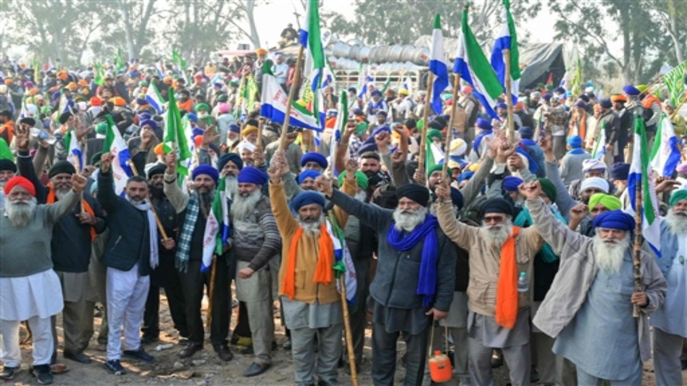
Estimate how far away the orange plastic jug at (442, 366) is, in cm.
641.8
